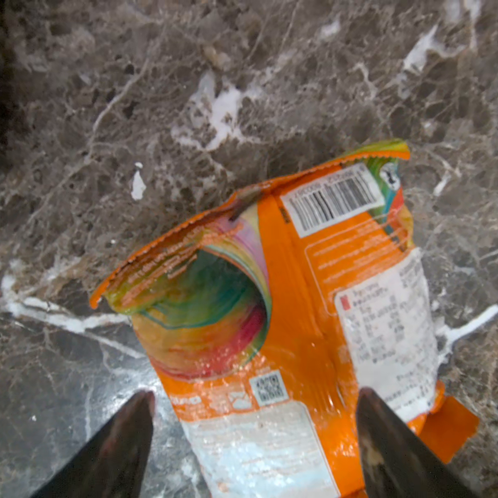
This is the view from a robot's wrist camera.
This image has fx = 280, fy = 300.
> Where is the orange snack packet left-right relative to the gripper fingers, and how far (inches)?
0.3 inches right
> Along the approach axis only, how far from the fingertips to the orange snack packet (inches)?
approximately 0.7 inches
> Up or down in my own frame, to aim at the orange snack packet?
up
